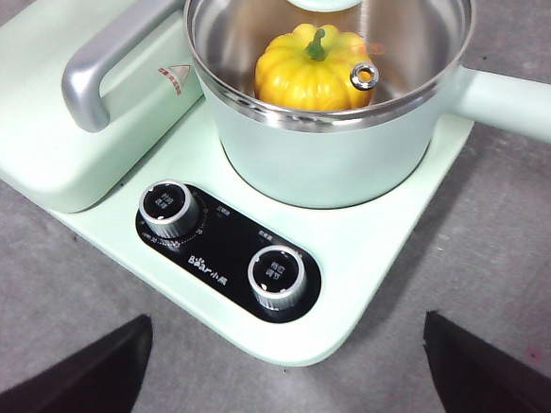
Q1. The gripper tips — how far from the curved grey handle at pixel column 86, row 68? Answer in a sentence.
A1. Distance is 21.9 cm.

